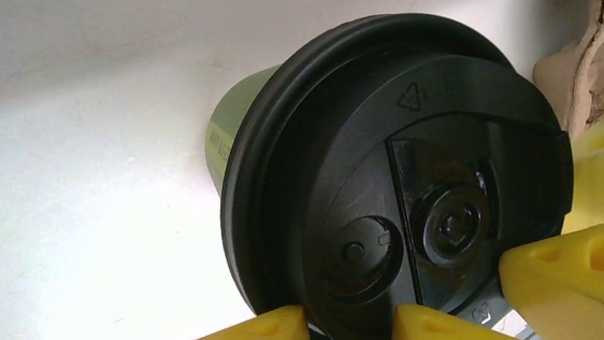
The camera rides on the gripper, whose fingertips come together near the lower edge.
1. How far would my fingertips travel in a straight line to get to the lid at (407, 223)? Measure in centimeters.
3 centimetres
